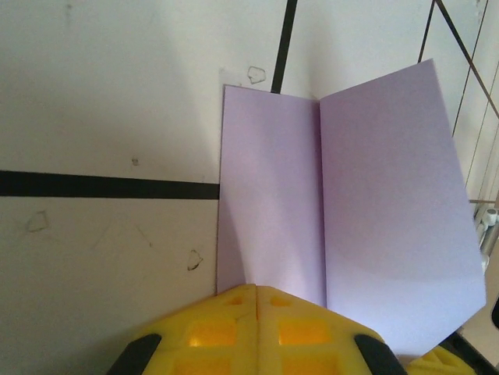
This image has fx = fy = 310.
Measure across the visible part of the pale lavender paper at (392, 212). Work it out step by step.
Real size ≈ 4.4 cm
Opposite edges: (324, 225), (466, 200)
Size in the image = √((466 - 324)² + (225 - 200)²) = 144 px
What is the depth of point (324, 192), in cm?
10.6
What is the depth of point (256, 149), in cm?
8.2
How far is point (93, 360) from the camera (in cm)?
6.2
